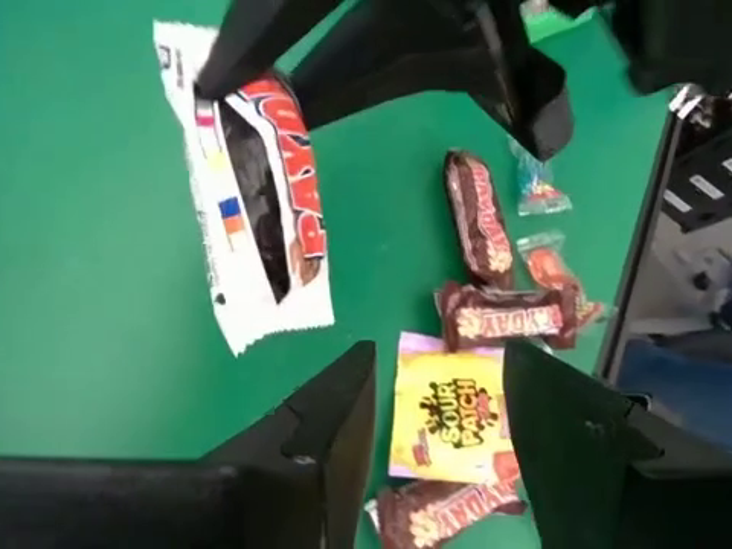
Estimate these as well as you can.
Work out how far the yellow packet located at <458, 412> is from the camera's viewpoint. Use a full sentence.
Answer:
In this image, the depth of the yellow packet located at <458, 412> is roughly 26.8 cm.
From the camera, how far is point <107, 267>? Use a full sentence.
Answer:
The camera depth at point <107, 267> is 24.8 cm.
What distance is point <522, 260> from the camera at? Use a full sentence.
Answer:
From the viewpoint of this photo, point <522, 260> is 33.5 cm away.
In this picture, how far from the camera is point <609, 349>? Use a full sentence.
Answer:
Looking through the camera, point <609, 349> is about 34.1 cm away.
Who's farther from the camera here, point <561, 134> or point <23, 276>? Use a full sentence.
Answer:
Measured from the camera, the farther of point <561, 134> and point <23, 276> is point <23, 276>.
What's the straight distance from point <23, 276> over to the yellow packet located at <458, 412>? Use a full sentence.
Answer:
A straight line from point <23, 276> to the yellow packet located at <458, 412> would be 22.7 cm long.
